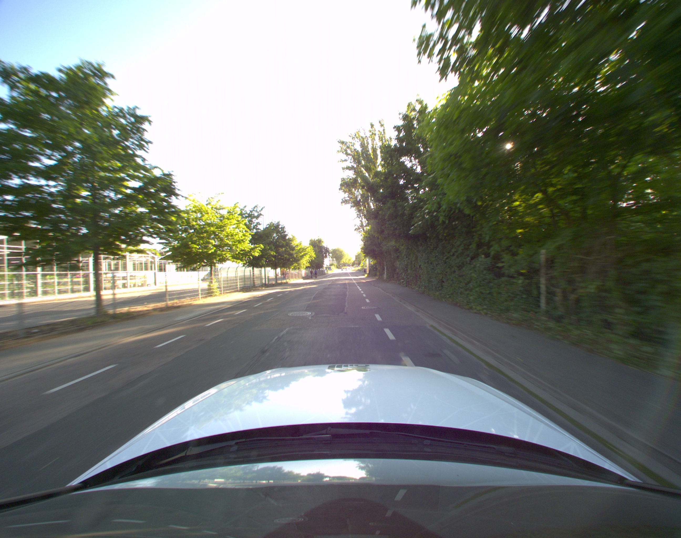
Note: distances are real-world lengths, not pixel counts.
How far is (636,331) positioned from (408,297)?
7771 mm

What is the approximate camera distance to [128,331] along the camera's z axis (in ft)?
22.8

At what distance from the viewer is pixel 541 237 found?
7.12m

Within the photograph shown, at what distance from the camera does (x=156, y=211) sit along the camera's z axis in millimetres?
9436

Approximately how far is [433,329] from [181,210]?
9689 mm

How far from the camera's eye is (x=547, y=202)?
719 centimetres

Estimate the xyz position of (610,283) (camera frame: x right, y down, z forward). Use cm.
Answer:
(463, 27, 444)

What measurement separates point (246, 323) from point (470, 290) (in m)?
7.38

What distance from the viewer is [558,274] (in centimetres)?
545

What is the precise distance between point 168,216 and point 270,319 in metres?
6.41

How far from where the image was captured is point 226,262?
59.6 feet

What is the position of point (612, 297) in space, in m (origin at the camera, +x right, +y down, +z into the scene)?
(4.77, 0.53, 4.56)

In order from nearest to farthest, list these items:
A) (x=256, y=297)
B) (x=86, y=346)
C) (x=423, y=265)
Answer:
(x=86, y=346) < (x=423, y=265) < (x=256, y=297)

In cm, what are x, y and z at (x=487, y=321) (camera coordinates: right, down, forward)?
(346, 130, 620)

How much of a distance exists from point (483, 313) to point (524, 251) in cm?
202

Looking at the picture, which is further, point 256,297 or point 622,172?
point 256,297

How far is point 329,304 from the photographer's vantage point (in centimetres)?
1075

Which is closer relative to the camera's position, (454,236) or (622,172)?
(622,172)

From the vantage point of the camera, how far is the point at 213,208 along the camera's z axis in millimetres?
16360

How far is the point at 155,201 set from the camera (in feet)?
30.2

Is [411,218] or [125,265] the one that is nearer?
[411,218]

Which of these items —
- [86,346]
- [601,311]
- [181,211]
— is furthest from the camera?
[181,211]

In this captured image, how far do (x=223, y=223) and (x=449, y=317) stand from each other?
1299cm
